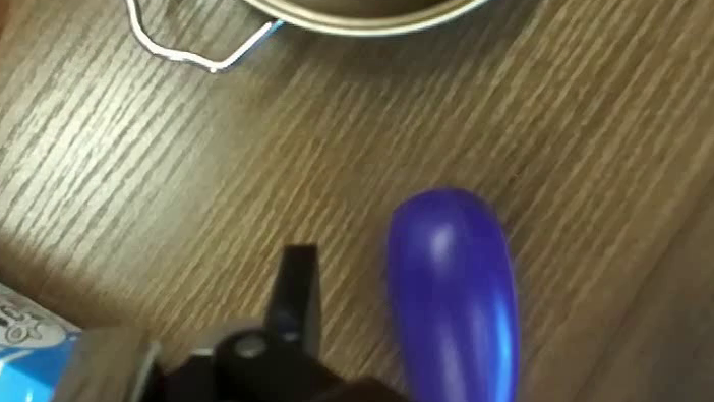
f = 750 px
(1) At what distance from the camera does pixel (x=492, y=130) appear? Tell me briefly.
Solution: Depth: 20.4 centimeters.
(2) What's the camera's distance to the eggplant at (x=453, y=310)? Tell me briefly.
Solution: 18.9 centimeters, roughly.
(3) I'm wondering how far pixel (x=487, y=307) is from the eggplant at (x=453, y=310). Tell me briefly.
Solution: approx 0.9 centimeters
